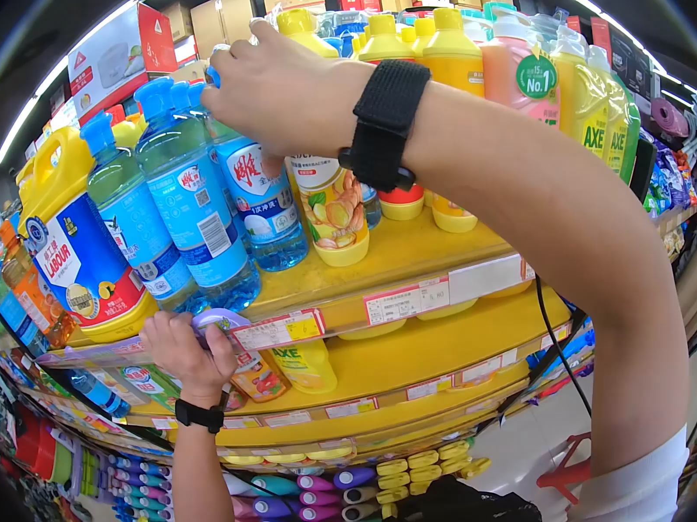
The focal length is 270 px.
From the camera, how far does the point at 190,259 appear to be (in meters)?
0.205

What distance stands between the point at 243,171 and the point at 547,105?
0.999 ft

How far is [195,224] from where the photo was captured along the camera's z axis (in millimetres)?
188

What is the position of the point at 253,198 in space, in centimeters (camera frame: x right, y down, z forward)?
(-8.9, -5.9, 23.5)

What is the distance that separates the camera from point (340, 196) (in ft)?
0.735

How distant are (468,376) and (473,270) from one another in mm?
292

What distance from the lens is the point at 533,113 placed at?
0.596 ft

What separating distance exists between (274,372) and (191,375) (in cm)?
20.1

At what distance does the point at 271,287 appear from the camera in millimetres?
268

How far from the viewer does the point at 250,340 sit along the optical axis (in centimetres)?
25.1

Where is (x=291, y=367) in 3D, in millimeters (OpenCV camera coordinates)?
(-87, 161, 378)

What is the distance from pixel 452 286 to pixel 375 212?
0.127 metres

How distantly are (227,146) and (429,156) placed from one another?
186 millimetres

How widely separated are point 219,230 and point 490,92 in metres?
0.285

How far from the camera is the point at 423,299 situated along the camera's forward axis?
0.841ft

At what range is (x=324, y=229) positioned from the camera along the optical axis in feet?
0.801

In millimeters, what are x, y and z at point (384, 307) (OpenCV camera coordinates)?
(34, 45, 255)

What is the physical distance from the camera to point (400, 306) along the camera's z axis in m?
0.256
